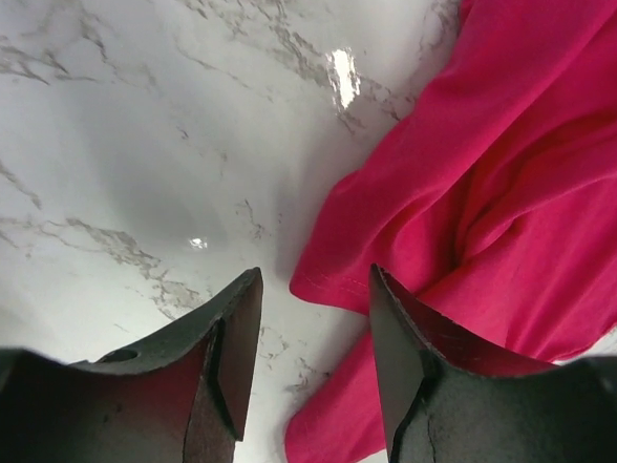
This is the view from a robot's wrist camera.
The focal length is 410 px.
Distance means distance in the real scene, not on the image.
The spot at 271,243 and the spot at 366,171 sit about 4.8 cm from each other.
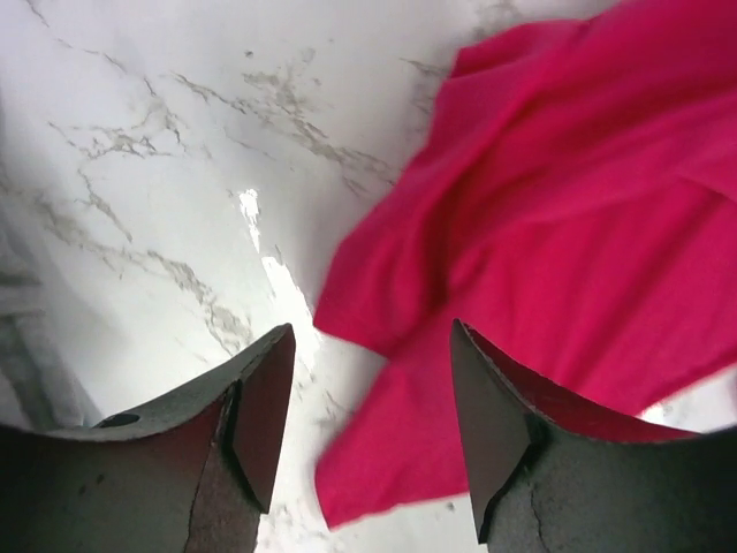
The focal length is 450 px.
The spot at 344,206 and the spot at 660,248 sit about 18.1 cm from each other.
